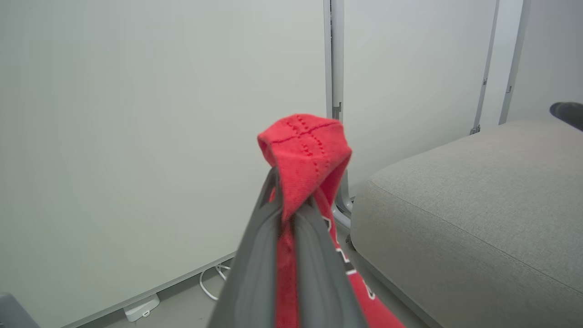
Work out how far the surface at (153, 239) is from the camera's viewpoint.
about 614mm
What's the range from the camera to the surface at (438, 292)?
about 434mm
The surface at (438, 292) and the surface at (193, 16): distance?
about 803mm
How far apart, point to point, are the surface at (311, 53) and the surface at (42, 106)?
about 665mm
Work out how far the surface at (42, 106) is from the camera's viewpoint.
about 427mm
Of the surface at (381, 164) and the surface at (311, 53), which has the smaller depth?
the surface at (311, 53)
